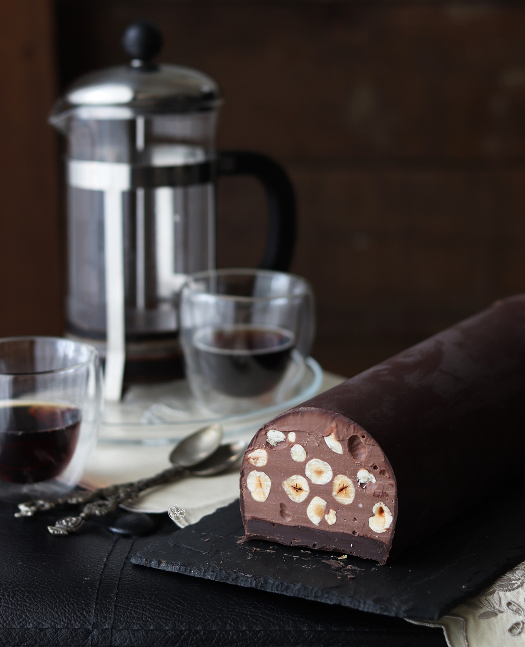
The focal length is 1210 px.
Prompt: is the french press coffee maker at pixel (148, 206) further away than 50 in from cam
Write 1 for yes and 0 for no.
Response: 0

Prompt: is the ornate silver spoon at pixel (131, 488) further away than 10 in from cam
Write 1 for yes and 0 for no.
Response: 1

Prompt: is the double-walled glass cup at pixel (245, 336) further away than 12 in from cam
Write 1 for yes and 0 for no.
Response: 1

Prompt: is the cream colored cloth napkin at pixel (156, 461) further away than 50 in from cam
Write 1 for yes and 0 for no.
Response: 0

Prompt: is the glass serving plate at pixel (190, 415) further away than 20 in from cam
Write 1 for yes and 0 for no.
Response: 1

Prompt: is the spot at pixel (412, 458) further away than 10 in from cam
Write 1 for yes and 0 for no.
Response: 1

